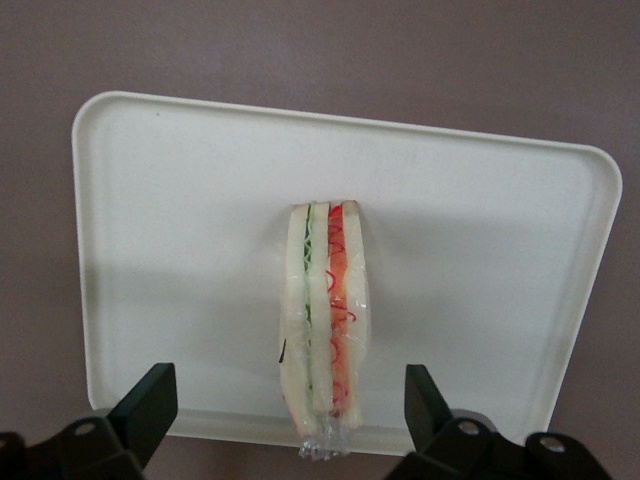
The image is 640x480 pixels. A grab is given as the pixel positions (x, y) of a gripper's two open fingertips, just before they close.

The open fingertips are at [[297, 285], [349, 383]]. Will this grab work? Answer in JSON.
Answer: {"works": false, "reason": "too_narrow"}

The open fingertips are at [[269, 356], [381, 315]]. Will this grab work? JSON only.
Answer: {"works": true}

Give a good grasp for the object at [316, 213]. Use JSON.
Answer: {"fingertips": [[268, 320], [381, 325]]}

